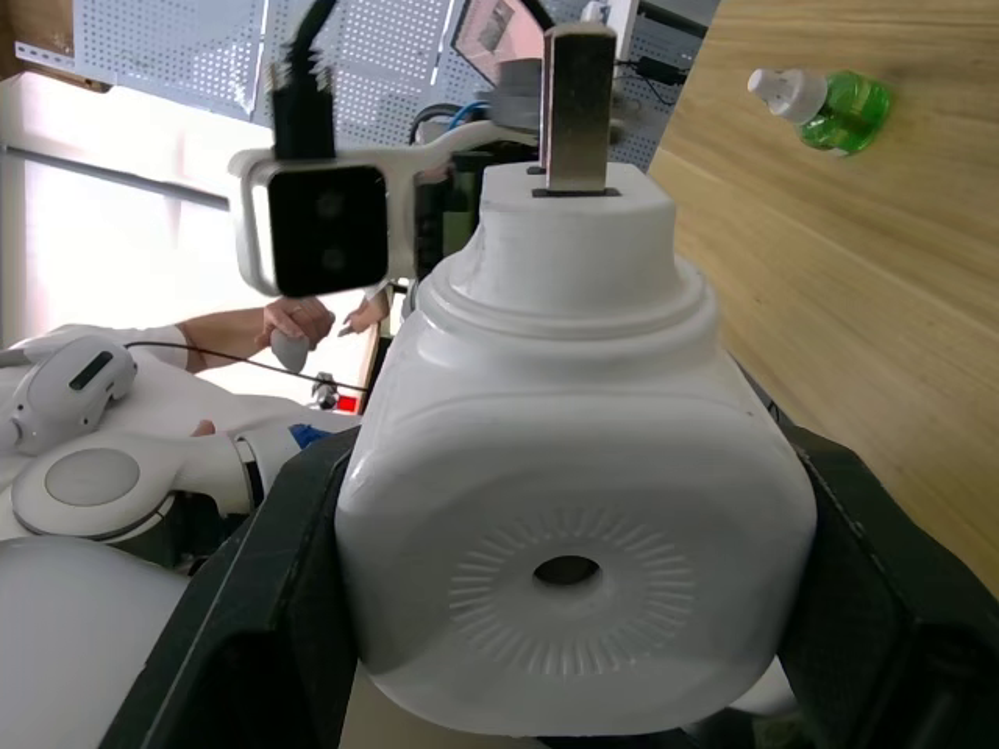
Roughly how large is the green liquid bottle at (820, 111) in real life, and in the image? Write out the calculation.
True span ≈ 6.7 cm
Edges: (771, 110), (888, 114)
Apparent span = √((888 − 771)² + (114 − 110)²) = 117 px
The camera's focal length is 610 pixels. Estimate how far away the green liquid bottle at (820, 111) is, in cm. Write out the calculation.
Depth = focal length × true span ÷ apparent span = 610 × 6.7 ÷ 117 = 34.9 cm
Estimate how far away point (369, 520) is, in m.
0.066
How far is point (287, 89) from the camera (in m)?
0.183
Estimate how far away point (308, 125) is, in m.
0.187
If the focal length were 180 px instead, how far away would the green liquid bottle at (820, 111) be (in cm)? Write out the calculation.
Depth = focal length × true span ÷ apparent span = 180 × 6.7 ÷ 117 = 10.3 cm
